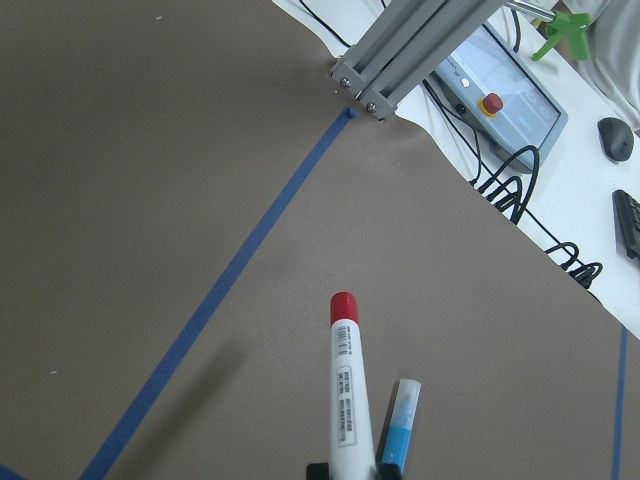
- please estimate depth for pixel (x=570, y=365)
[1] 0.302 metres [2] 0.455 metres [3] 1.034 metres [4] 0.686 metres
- 2
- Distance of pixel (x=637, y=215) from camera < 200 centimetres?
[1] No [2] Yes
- 2
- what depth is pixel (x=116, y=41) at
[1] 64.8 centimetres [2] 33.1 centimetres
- 2
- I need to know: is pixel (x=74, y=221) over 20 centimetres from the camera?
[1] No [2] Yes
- 2
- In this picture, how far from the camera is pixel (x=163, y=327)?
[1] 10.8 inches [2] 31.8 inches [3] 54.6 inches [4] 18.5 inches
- 1
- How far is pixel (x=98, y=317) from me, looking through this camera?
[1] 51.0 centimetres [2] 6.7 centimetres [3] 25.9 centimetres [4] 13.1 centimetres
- 3
